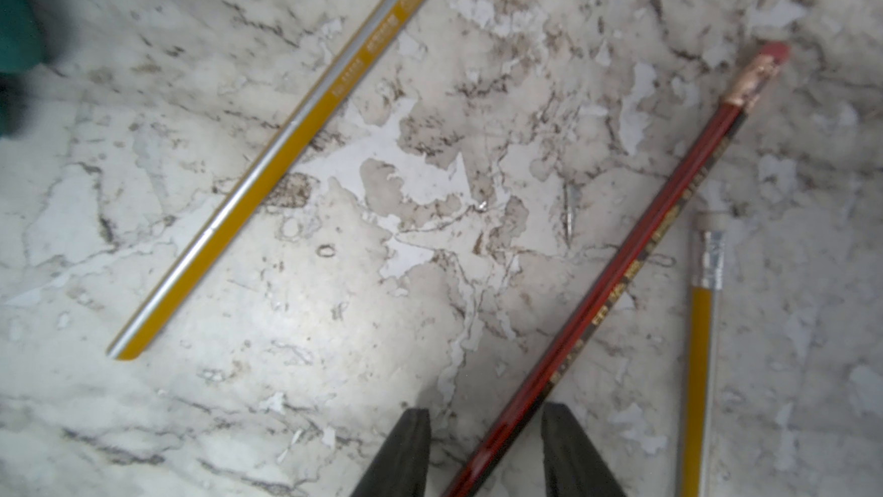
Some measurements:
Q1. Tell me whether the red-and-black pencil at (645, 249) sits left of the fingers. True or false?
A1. false

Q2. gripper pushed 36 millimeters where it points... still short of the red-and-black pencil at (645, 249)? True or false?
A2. false

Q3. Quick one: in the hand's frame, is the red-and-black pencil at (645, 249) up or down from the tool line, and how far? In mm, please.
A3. up by 43 millimeters

